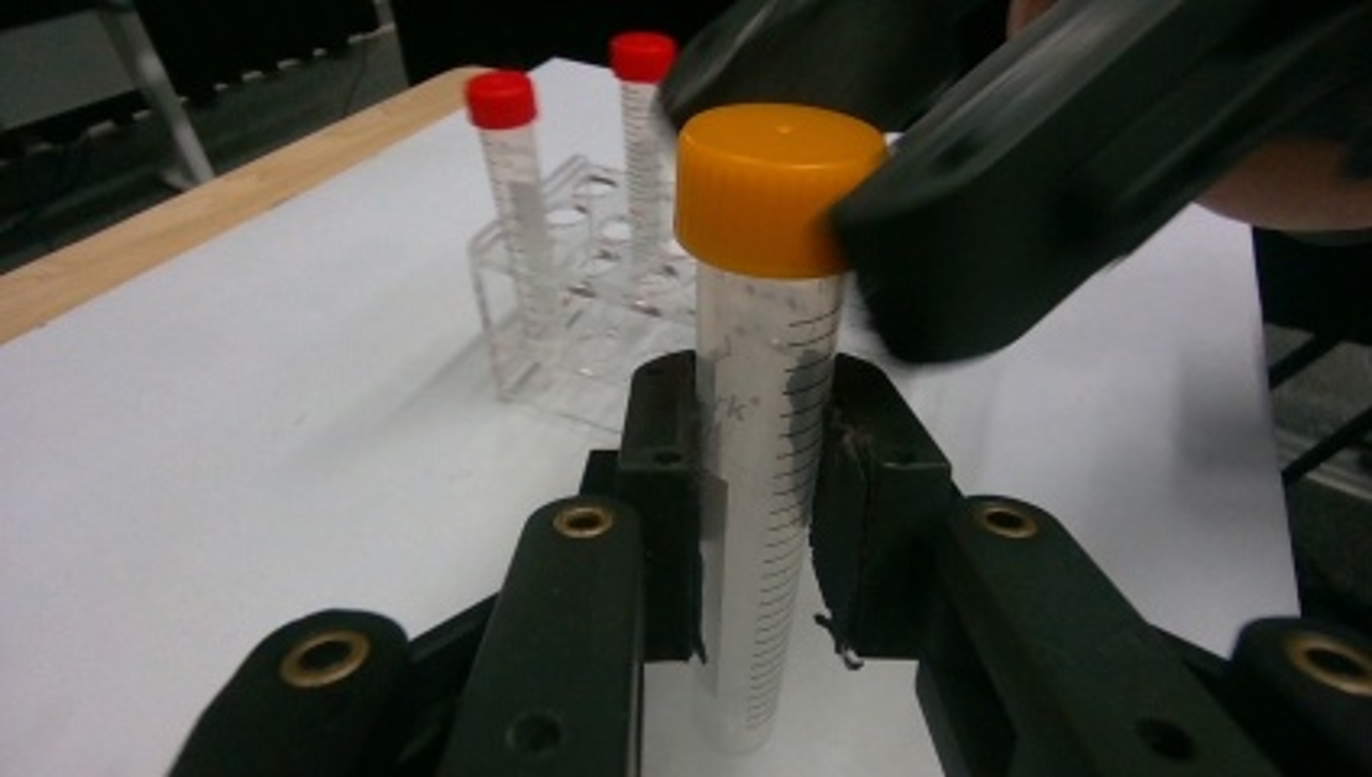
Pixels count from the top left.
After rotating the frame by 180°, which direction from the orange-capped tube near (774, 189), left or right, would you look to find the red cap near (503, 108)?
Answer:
Right.
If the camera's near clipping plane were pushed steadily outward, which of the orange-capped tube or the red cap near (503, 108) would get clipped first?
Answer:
The orange-capped tube.
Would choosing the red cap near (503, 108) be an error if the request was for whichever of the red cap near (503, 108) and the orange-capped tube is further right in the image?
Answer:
Yes.
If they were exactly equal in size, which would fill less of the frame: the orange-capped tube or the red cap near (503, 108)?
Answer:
The red cap.
